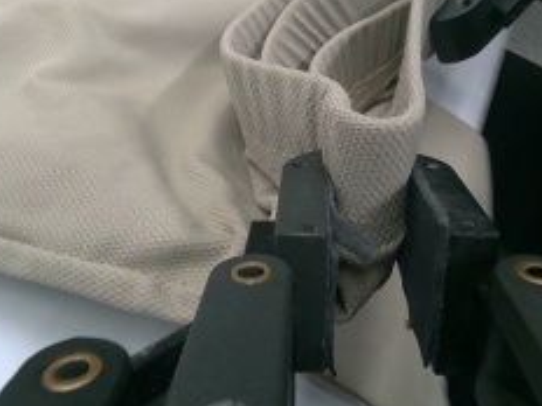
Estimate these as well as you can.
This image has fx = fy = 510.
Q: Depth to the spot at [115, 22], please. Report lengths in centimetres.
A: 17 cm.
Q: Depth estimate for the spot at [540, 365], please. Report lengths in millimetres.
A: 55 mm.
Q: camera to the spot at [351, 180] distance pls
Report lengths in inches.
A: 4 in.
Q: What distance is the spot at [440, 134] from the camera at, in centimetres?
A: 18 cm.
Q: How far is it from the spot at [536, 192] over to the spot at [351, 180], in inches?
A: 9 in.
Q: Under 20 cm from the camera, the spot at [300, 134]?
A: Yes.
